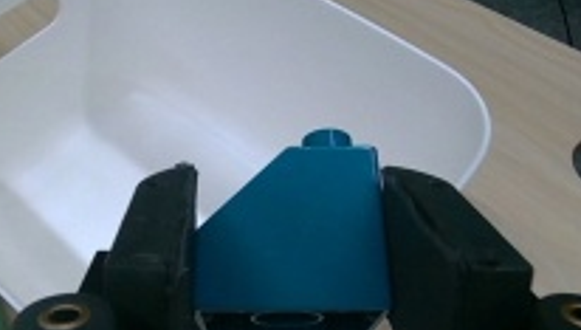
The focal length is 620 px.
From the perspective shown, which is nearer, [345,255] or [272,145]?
[345,255]

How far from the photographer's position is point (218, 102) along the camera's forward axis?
1.305ft

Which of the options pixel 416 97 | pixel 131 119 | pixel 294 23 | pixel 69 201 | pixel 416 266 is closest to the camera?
pixel 416 266

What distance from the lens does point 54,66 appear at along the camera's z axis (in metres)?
0.374

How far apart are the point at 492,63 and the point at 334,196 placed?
15.63 inches

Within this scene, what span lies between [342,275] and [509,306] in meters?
0.029

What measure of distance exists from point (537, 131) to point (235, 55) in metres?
0.217

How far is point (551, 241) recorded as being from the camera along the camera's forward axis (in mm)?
381

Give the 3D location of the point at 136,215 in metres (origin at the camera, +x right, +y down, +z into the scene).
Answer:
(-0.022, 0.007, 0.084)

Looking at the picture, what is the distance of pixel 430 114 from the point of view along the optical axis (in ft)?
0.908

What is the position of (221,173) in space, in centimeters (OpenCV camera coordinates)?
(-4.6, 0.6, 39.6)

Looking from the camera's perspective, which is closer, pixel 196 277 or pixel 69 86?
pixel 196 277

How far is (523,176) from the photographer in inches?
16.07

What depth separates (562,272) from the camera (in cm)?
37.0

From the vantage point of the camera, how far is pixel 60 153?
400mm

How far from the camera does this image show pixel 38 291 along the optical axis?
0.341 m

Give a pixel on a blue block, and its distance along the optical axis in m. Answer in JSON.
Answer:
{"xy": [289, 246], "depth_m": 0.100}

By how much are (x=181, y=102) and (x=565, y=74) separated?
278 millimetres
